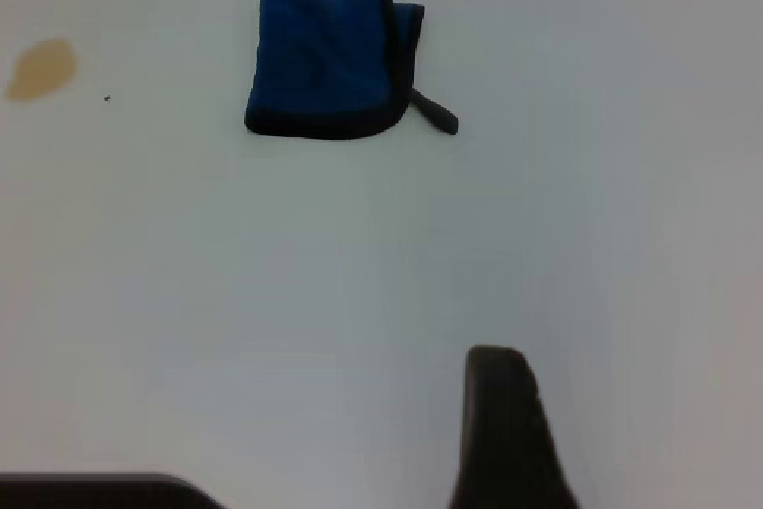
Q: Working right-to-left across the frame, which of the stain at <47, 66> and the blue rag at <336, 54> gets handled last, the blue rag at <336, 54> or the stain at <47, 66>?
A: the stain
Q: To slide the blue rag at <336, 54> toward the stain at <47, 66>, which way should I push it, left or right, from the camera's view?
A: left
